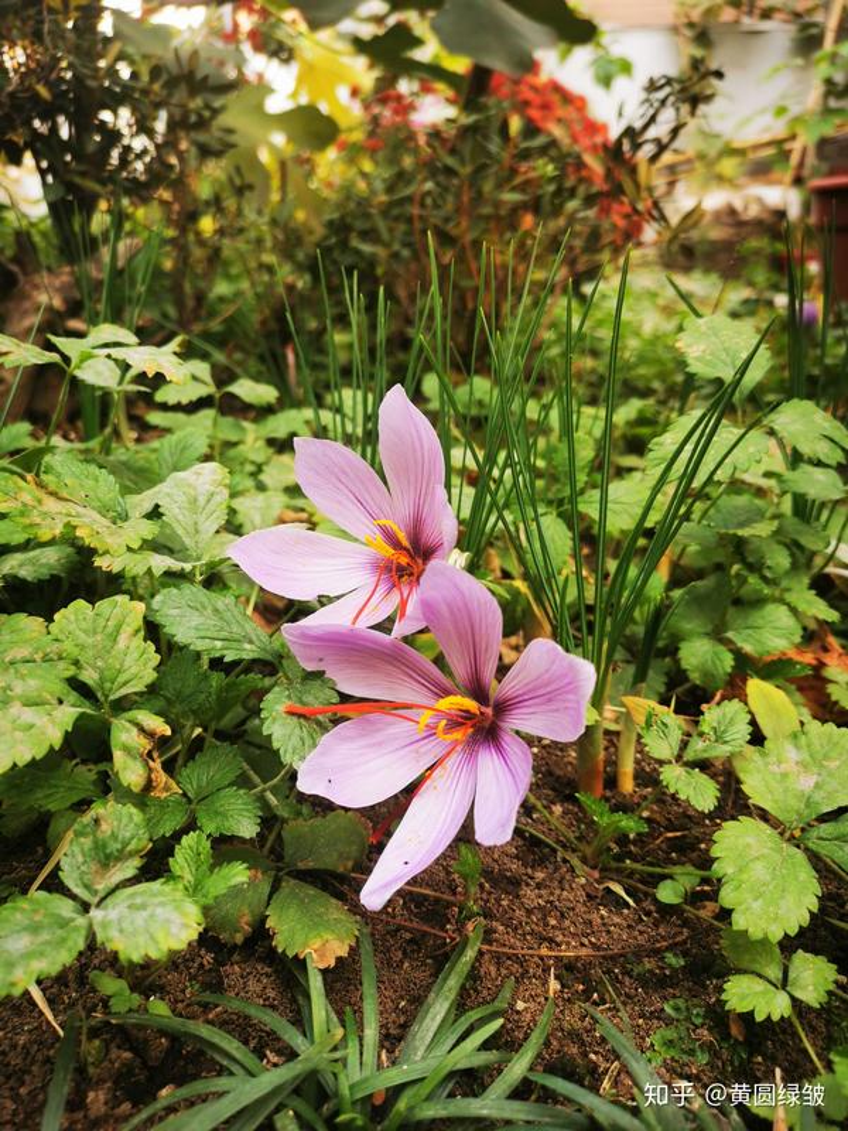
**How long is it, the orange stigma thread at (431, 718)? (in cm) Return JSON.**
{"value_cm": 3.1}

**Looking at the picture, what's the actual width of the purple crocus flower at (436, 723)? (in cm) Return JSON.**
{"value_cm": 4.7}

